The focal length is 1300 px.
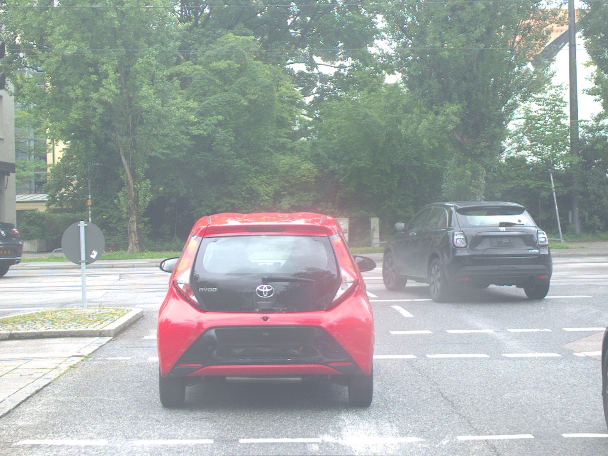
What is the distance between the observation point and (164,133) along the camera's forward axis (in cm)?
4939

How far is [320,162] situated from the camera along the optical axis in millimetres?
50595

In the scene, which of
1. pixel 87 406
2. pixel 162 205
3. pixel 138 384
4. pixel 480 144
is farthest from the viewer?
pixel 162 205

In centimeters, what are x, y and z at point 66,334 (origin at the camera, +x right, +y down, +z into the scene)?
(-273, 122, 1496)

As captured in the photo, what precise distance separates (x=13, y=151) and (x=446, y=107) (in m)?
33.6

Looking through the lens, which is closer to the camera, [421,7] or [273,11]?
[421,7]

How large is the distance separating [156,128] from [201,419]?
3506 cm

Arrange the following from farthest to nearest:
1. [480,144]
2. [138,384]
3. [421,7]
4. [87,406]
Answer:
[480,144] → [421,7] → [138,384] → [87,406]

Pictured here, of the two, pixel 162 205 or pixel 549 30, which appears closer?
pixel 549 30

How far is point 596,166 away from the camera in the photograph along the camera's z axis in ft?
166

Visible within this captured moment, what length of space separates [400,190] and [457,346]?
35661 millimetres

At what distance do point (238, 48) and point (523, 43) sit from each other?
42.3 feet

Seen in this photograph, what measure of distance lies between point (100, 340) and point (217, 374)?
5.95 m

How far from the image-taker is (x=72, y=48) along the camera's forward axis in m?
40.4

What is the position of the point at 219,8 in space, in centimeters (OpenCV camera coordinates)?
(-449, -1163, 6946)

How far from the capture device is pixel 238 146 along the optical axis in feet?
157

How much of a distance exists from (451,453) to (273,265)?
1.92 m

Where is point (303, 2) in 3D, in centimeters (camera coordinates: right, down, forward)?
(-2, -996, 5778)

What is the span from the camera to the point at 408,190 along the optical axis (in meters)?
49.6

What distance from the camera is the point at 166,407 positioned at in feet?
30.5

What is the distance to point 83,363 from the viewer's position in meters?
12.5

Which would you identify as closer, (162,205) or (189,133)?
(189,133)

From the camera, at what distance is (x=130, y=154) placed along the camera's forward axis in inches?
1929
